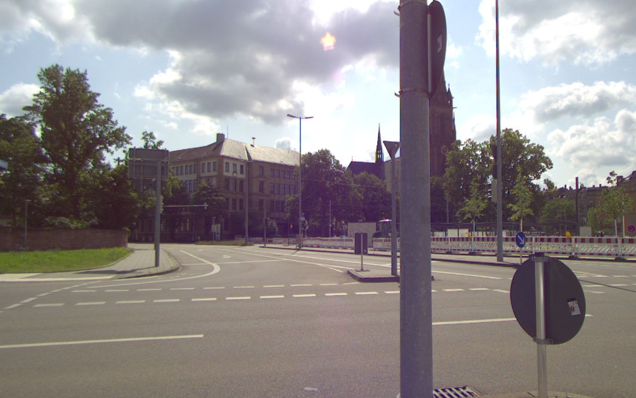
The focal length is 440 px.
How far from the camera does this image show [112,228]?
183ft

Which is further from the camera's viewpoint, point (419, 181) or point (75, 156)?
point (75, 156)

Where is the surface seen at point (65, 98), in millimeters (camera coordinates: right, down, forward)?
(-31839, -12226, 58750)

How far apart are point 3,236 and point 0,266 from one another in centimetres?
3143

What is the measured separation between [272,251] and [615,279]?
2277cm

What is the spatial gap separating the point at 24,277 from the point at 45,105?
165ft

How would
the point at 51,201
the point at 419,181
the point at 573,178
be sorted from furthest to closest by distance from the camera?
the point at 51,201 → the point at 573,178 → the point at 419,181

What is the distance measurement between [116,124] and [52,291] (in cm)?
5594

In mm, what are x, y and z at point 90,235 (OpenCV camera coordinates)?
(-25151, 3888, 50933)

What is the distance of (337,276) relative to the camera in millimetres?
12828

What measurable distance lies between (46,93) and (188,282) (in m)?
59.8

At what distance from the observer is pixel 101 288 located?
1014cm

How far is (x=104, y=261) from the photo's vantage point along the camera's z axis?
20.0m

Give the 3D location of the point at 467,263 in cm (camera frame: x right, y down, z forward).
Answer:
(573, 235, 1656)

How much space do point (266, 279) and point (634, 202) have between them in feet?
113

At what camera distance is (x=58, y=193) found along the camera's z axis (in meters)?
60.8

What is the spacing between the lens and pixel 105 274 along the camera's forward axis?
1539 centimetres

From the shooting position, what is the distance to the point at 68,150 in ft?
196

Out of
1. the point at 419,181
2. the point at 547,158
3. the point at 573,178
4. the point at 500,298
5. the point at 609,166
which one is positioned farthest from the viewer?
the point at 547,158

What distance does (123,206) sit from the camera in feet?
190

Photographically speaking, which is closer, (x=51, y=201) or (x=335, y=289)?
(x=335, y=289)

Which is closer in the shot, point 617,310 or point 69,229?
point 617,310

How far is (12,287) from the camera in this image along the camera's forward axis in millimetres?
10387
